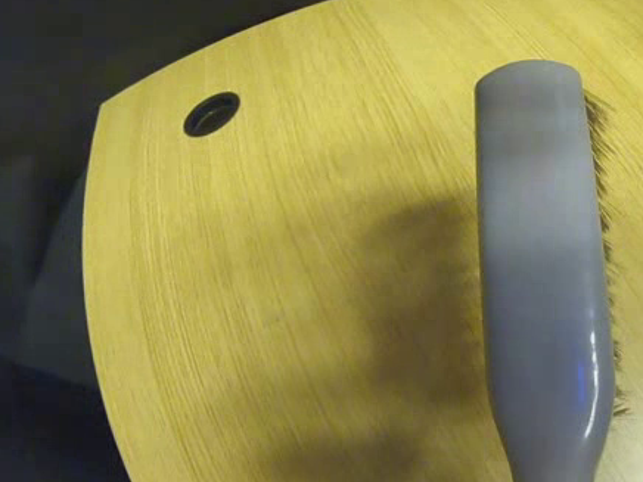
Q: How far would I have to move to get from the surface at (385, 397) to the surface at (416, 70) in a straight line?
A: That's roughly 31.1 centimetres.
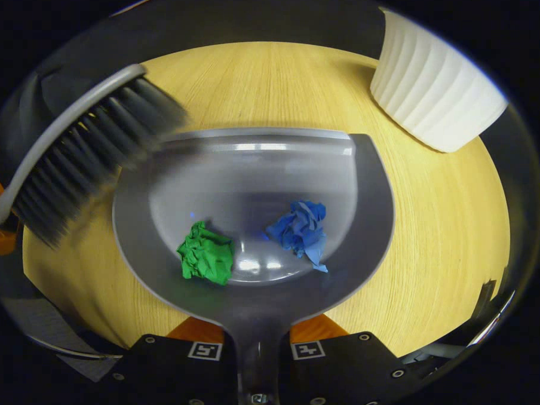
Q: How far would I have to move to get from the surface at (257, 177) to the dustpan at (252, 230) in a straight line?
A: That's roughly 5.3 centimetres.
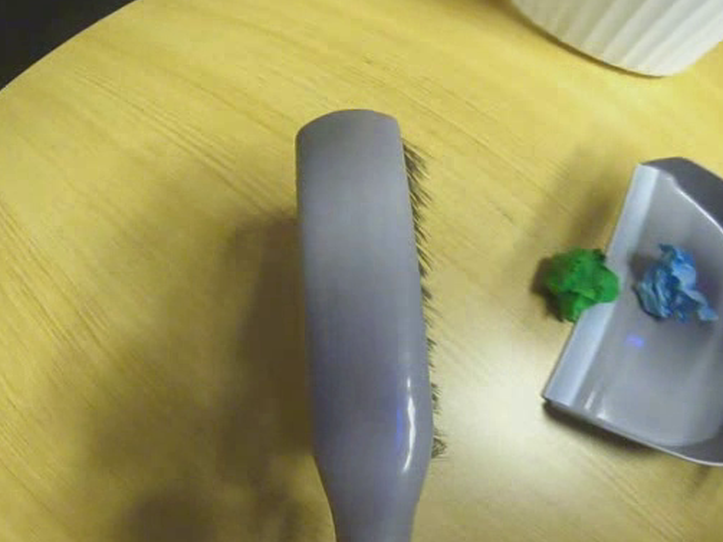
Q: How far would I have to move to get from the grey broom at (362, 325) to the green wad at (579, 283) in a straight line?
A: That's roughly 14.9 centimetres.
